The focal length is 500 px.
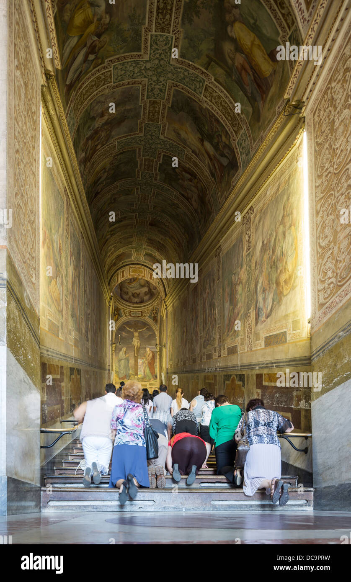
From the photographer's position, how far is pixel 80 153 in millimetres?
14281

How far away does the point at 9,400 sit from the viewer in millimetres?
5168

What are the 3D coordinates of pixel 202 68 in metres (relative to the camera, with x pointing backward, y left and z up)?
(-12.55, -0.68, 5.59)

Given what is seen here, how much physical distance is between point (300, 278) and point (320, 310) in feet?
4.54

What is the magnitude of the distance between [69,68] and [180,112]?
4.92 metres

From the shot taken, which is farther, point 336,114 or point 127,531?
point 336,114

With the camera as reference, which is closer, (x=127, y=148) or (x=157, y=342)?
(x=127, y=148)

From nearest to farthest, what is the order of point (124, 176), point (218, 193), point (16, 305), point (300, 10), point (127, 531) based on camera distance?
point (127, 531)
point (16, 305)
point (300, 10)
point (218, 193)
point (124, 176)

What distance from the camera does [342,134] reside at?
7.14 m

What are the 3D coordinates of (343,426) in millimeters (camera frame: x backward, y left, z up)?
(-6742, -2261, -1821)

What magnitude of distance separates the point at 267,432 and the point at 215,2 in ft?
29.5

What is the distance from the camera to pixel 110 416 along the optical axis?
7.00m

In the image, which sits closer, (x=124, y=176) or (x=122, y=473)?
(x=122, y=473)

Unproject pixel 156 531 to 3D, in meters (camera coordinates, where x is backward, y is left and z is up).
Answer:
(-3.97, 0.15, -1.91)

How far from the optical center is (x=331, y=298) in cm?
723

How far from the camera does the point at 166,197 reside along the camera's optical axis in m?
21.5

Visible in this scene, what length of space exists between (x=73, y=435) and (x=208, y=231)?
29.1ft

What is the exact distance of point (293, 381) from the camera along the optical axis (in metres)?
8.73

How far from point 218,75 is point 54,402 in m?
8.76

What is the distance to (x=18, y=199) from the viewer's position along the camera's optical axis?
5.95 metres

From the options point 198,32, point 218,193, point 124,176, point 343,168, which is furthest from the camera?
point 124,176

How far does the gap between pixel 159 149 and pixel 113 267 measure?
15184 millimetres

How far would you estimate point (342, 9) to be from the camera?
6.96 meters
